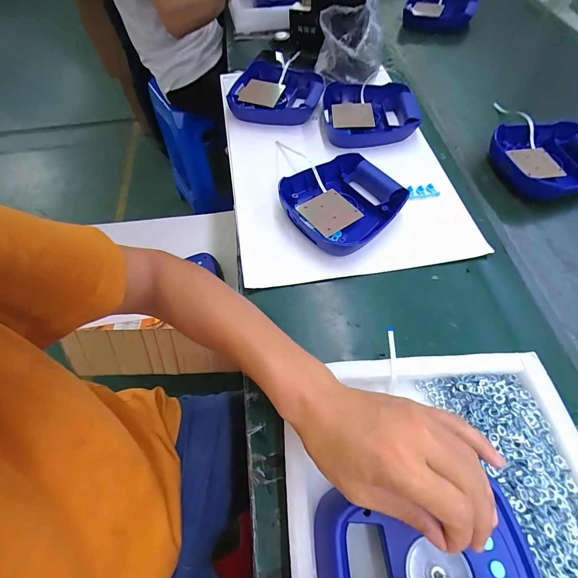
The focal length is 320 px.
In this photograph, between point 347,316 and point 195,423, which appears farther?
point 195,423

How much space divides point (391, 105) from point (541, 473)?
2.154 feet

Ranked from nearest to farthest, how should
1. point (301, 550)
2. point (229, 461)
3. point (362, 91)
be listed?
1. point (301, 550)
2. point (229, 461)
3. point (362, 91)

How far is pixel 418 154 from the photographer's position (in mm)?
633

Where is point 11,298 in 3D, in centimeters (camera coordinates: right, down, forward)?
(-21.7, 0.8, 25.0)

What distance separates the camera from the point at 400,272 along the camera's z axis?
47.1 cm

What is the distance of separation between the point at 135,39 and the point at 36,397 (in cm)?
104.7

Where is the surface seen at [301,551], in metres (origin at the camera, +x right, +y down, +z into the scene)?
(0.011, 0.232, 0.283)

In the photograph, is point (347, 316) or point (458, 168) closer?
point (347, 316)

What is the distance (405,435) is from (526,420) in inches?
7.68

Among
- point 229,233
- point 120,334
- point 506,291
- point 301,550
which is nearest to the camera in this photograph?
point 301,550

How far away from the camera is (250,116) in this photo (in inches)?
25.40

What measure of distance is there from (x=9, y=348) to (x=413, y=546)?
0.366 meters

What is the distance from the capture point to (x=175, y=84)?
0.929 m

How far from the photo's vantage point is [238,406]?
0.531m

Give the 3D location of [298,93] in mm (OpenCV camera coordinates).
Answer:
(20, -416, 682)

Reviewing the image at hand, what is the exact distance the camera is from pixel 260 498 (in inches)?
13.30

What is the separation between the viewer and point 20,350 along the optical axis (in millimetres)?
253

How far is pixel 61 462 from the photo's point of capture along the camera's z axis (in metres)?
0.286

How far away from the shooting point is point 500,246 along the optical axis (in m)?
0.496

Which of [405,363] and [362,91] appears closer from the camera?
[405,363]

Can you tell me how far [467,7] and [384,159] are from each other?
0.621 meters

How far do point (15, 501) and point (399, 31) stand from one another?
1.255 meters
